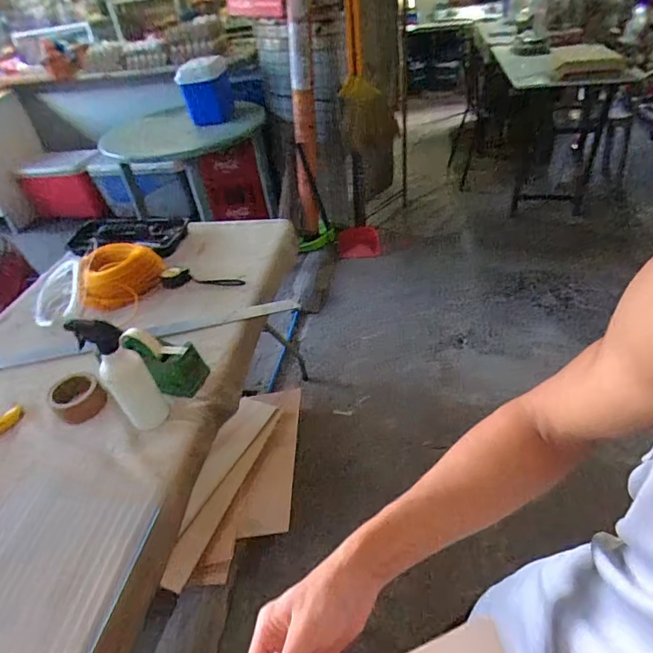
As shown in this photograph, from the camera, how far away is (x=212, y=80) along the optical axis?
6.841 ft

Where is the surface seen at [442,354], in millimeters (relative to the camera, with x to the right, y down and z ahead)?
(531, 128, 2030)

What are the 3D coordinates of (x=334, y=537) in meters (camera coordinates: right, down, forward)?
(0.025, 0.682, 1.437)

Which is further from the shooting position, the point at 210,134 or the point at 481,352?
the point at 210,134

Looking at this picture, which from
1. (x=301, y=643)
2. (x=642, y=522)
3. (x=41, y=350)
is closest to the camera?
(x=642, y=522)

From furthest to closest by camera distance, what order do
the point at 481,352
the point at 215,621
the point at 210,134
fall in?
the point at 210,134
the point at 481,352
the point at 215,621

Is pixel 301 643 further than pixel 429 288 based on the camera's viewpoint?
No

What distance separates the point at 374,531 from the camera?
37.7 cm

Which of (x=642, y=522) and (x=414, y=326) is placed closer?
(x=642, y=522)

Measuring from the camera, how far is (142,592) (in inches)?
48.41

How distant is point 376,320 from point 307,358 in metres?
0.384

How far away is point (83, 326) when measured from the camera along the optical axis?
2.325 feet

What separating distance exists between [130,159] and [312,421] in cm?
184.2

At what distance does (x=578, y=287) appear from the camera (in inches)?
84.53

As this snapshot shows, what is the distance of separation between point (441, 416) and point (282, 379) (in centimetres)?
71.4

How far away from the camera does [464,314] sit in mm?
2083

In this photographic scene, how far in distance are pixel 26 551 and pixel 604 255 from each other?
2472 millimetres

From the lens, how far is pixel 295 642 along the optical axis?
0.327m

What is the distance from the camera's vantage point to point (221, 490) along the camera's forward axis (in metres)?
1.463

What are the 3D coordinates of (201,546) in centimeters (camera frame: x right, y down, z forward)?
(-37.2, 65.4, 132.2)

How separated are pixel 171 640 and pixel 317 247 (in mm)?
1932

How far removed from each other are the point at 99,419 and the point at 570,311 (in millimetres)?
1974

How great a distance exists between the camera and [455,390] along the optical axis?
76.56 inches
